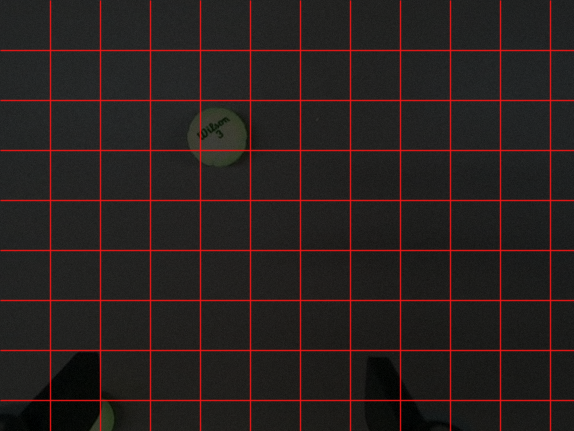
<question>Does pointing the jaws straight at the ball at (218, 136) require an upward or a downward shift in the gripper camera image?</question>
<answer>Up</answer>
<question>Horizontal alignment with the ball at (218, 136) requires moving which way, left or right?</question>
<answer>Left</answer>
